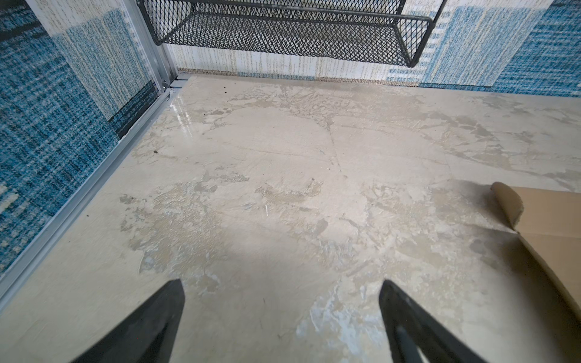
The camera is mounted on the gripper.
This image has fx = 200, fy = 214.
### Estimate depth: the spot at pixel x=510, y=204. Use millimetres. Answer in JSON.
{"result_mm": 190}

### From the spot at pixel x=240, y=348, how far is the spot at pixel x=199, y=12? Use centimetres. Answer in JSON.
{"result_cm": 41.6}

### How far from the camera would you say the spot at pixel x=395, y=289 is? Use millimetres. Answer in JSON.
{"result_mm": 83}

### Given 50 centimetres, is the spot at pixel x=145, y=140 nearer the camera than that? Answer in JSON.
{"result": true}

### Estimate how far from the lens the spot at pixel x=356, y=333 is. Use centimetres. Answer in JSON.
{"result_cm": 14.5}

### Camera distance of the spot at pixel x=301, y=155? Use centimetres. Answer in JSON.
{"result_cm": 25.5}

